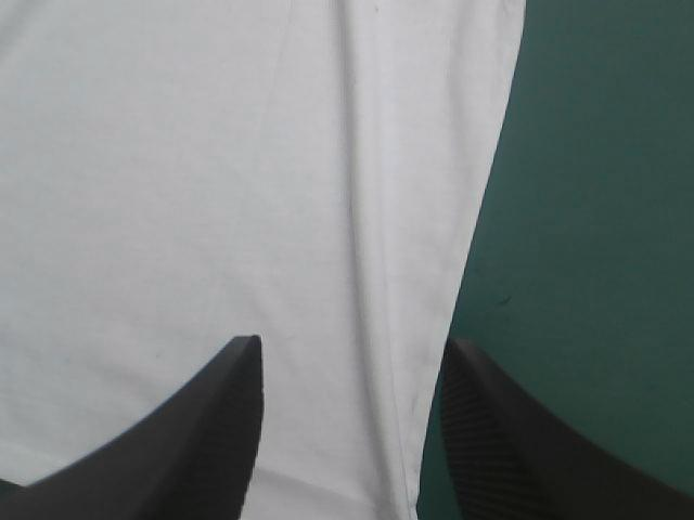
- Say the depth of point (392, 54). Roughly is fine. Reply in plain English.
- The depth of point (392, 54) is 32 cm.
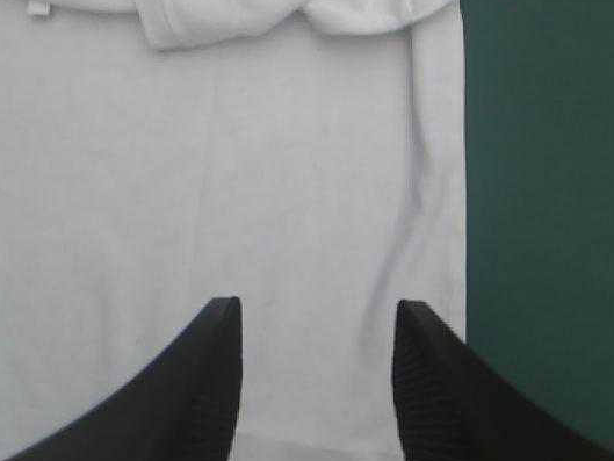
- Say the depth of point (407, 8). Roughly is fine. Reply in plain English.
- The depth of point (407, 8) is 32 cm.
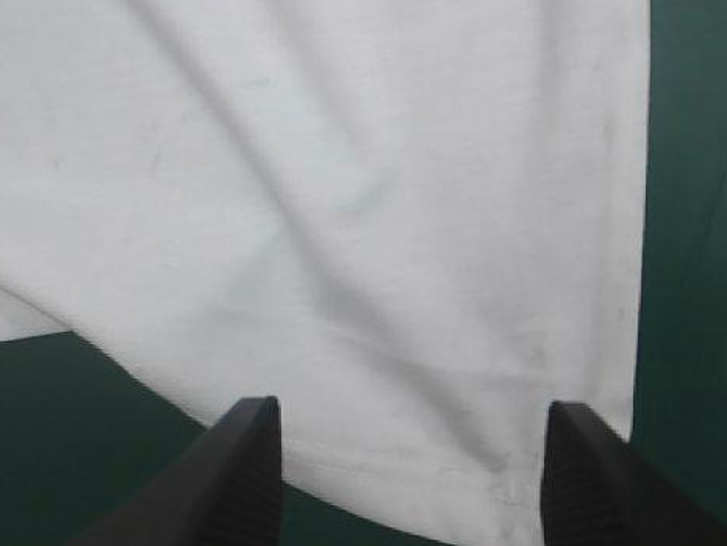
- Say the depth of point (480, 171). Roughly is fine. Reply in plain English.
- The depth of point (480, 171) is 21 cm.
